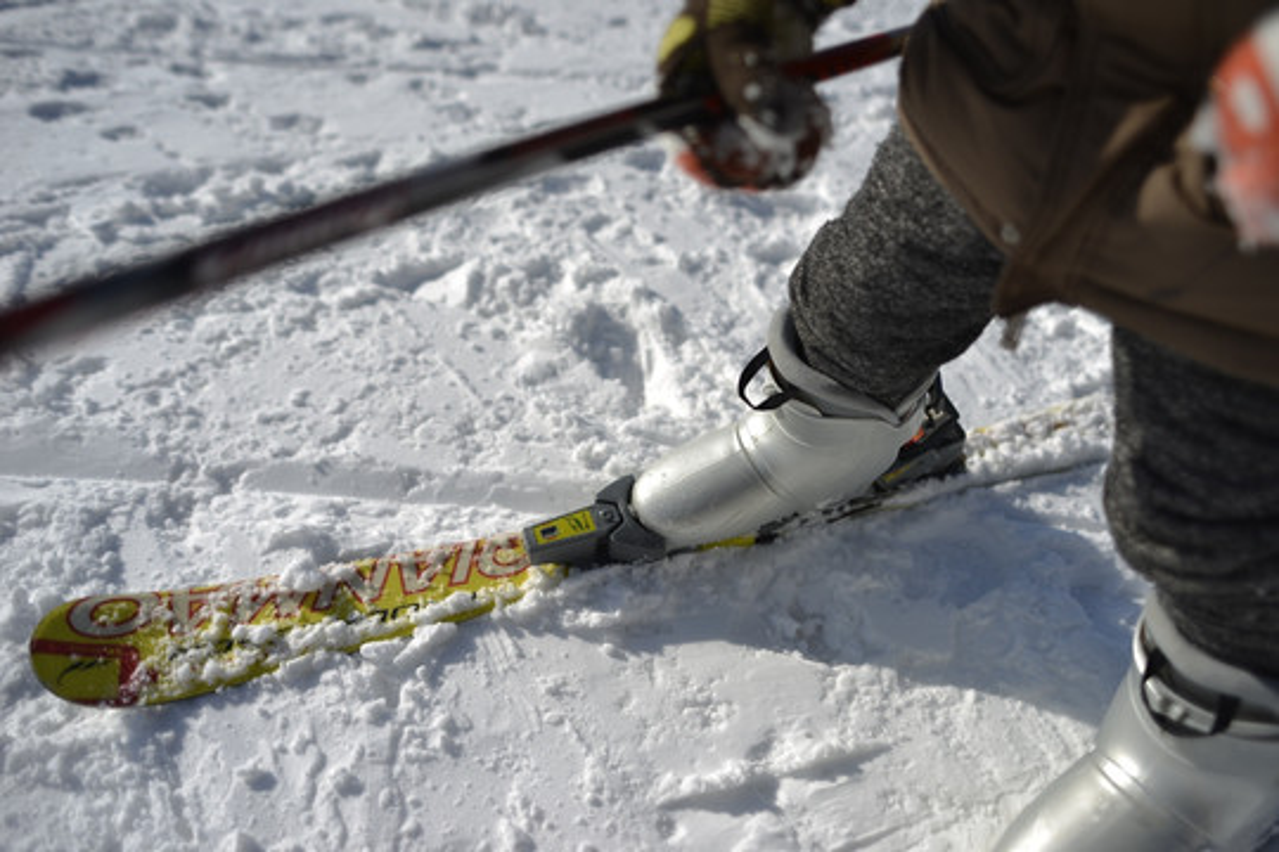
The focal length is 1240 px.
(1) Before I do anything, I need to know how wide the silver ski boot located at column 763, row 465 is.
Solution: 12.0 cm
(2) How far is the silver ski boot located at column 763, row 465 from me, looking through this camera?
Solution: 99.8 cm
